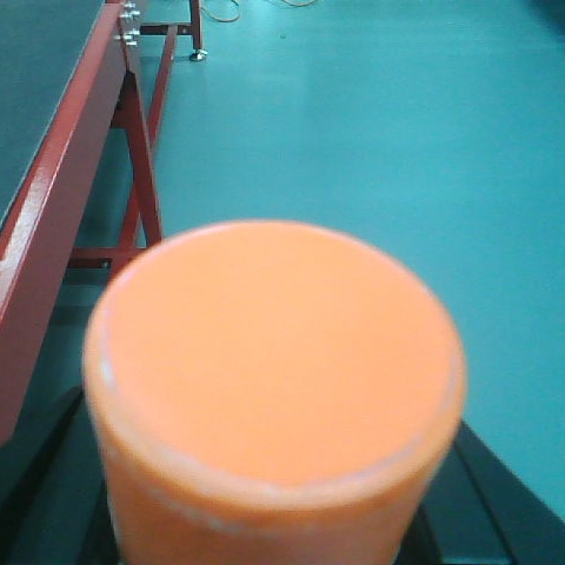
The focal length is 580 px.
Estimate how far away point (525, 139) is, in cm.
201.1
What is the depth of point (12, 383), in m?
0.552
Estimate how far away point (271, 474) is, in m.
0.066
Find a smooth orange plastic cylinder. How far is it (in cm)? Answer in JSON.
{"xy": [274, 370], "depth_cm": 7.8}
